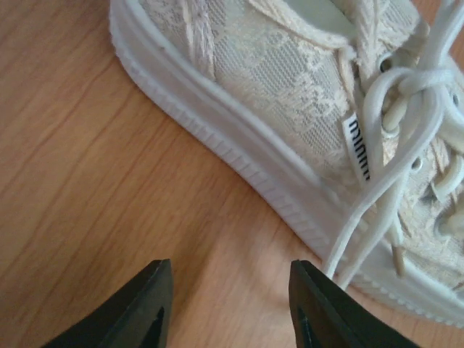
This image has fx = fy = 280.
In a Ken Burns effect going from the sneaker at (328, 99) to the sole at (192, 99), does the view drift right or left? left
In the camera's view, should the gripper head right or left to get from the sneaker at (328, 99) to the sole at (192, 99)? left
